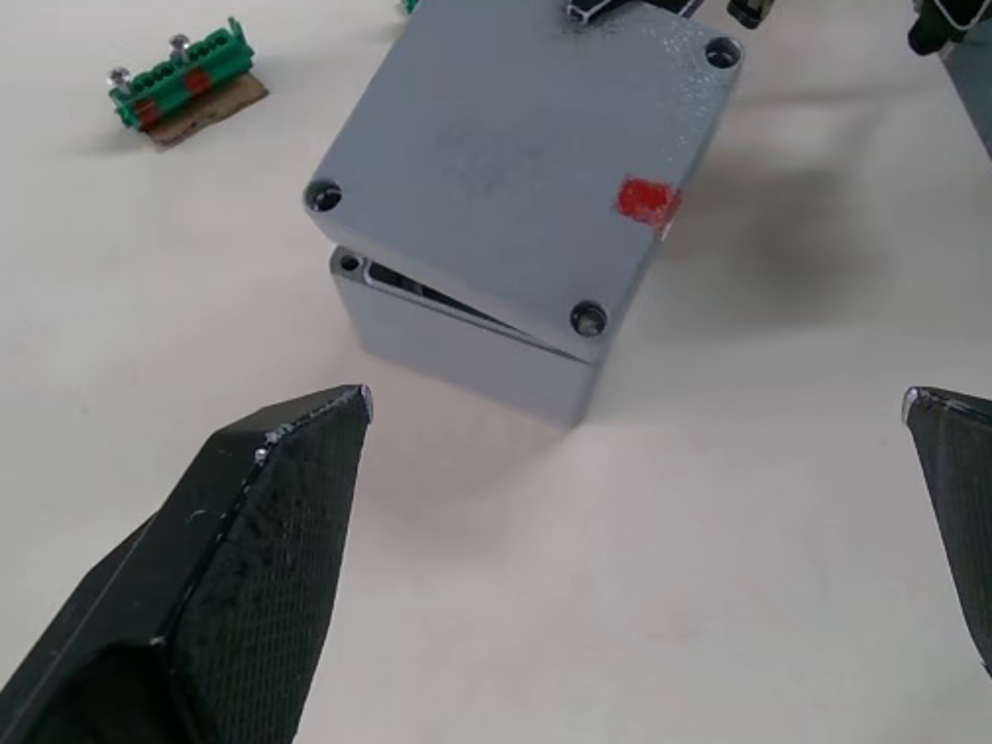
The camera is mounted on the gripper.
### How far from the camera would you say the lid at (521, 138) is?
16.9 cm

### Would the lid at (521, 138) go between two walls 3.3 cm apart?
no

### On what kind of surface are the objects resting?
A plain, off-white surface.

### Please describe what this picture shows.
The picture shows a grey box with a red mark on its slightly askew lid, a green component with two screws lying nearby, and the black fingers of a gripper in the foreground.

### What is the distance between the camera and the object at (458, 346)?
19.4 cm

